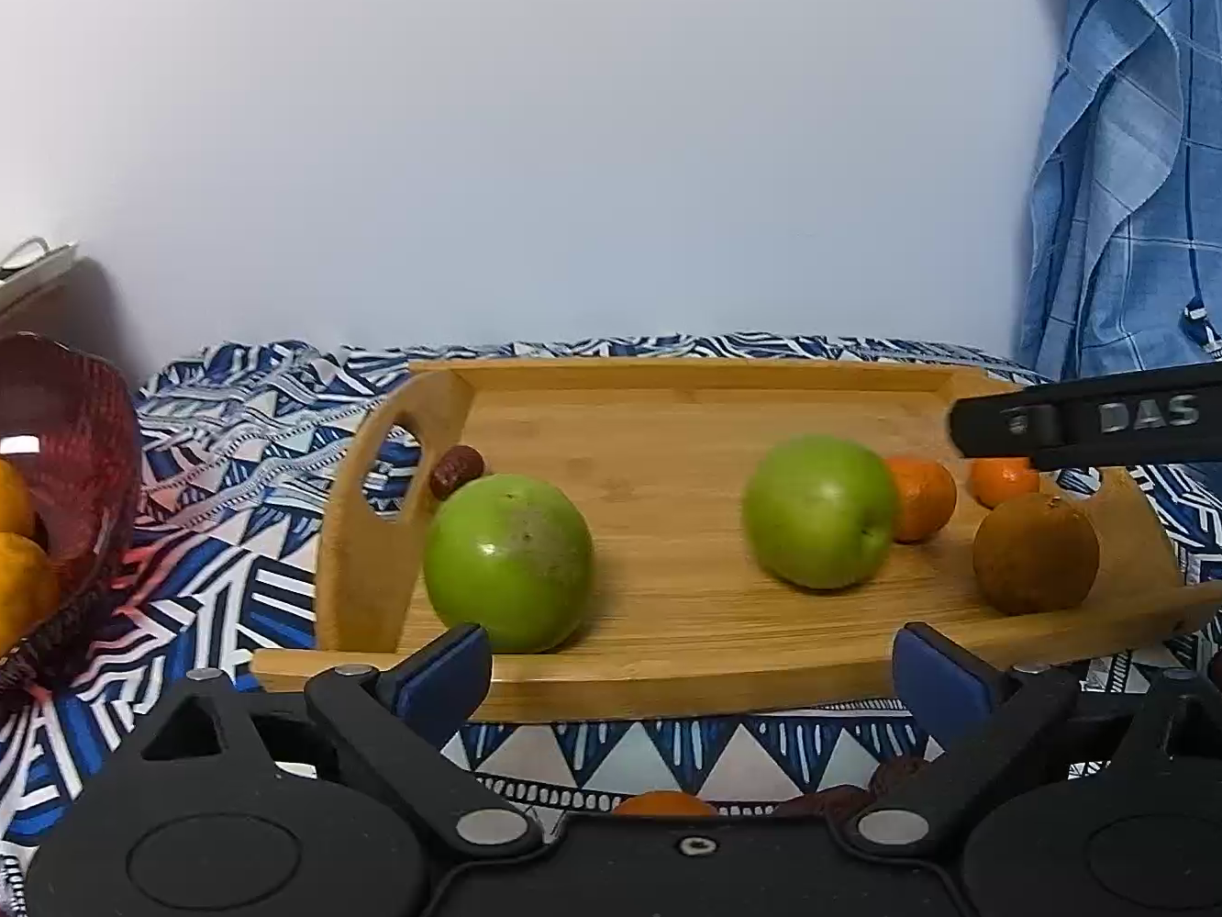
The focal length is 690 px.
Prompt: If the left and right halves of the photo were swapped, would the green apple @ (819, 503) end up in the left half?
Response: yes

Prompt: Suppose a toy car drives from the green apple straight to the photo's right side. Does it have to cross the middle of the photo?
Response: no

